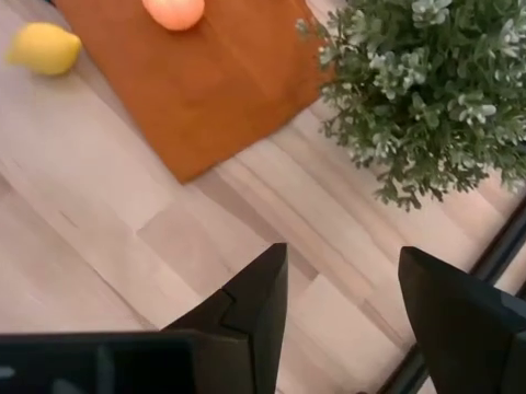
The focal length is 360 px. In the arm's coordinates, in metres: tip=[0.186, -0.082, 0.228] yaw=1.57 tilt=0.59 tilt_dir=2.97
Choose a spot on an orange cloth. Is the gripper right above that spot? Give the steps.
Orange cloth: pixel (214, 82)
Going straight down, the gripper lands at: (288, 272)
Gap right in the picture ≈ -0.079 m
Gap up in the picture ≈ 0.189 m
Picture right, in the arm's axes = (cos(yaw), sin(yaw)) = (cos(1.57), sin(1.57)) = (0.001, 1.000)
Picture up, in the arm's axes = (-sin(yaw), cos(yaw)) = (-1.000, 0.001)
Move = gap right × picture right + gap up × picture up = -0.079 × (0.001, 1.000) + 0.189 × (-1.000, 0.001) = (-0.189, -0.079) m
Goal = tip + move = (0.186, -0.082) + (-0.189, -0.079) = (-0.003, -0.161) m
Distance to move = √((-0.189)² + (-0.079)²) = 0.205 m
Lined up (within 0.02 m)? 0.205 ≥ 0.02, so no
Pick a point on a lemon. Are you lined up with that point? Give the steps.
Lemon: pixel (46, 47)
Going straight down, the gripper lands at: (288, 272)
Gap right in the picture ≈ -0.221 m
Gap up in the picture ≈ 0.194 m
Picture right, in the arm's axes = (cos(yaw), sin(yaw)) = (cos(1.57), sin(1.57)) = (0.001, 1.000)
Picture up, in the arm's axes = (-sin(yaw), cos(yaw)) = (-1.000, 0.001)
Move = gap right × picture right + gap up × picture up = -0.221 × (0.001, 1.000) + 0.194 × (-1.000, 0.001) = (-0.194, -0.221) m
Goal = tip + move = (0.186, -0.082) + (-0.194, -0.221) = (-0.008, -0.303) m
Distance to move = √((-0.194)² + (-0.221)²) = 0.294 m
Lined up (within 0.02 m)? 0.294 ≥ 0.02, so no
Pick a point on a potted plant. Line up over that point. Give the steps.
Potted plant: pixel (445, 67)
Going straight down, the gripper lands at: (288, 272)
Gap right in the picture ≈ 0.082 m
Gap up in the picture ≈ 0.118 m
Picture right, in the arm's axes = (cos(yaw), sin(yaw)) = (cos(1.57), sin(1.57)) = (0.001, 1.000)
Picture up, in the arm's axes = (-sin(yaw), cos(yaw)) = (-1.000, 0.001)
Move = gap right × picture right + gap up × picture up = 0.082 × (0.001, 1.000) + 0.118 × (-1.000, 0.001) = (-0.118, 0.082) m
Goal = tip + move = (0.186, -0.082) + (-0.118, 0.082) = (0.068, 0.000) m
Distance to move = √((-0.118)² + 0.082²) = 0.144 m
Lined up to begin with (within 0.02 m)? 0.144 ≥ 0.02, so no
